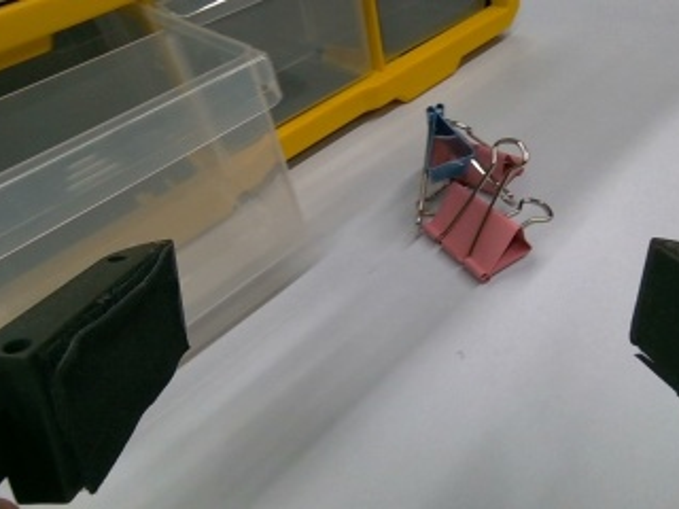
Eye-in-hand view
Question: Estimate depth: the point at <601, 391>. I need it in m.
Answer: approximately 0.146 m

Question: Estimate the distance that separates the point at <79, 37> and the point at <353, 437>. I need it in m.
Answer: approximately 0.188 m

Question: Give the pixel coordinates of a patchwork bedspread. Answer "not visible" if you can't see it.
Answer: not visible

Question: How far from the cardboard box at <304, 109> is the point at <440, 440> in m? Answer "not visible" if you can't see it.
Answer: not visible

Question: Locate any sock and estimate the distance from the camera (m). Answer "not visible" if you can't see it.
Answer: not visible

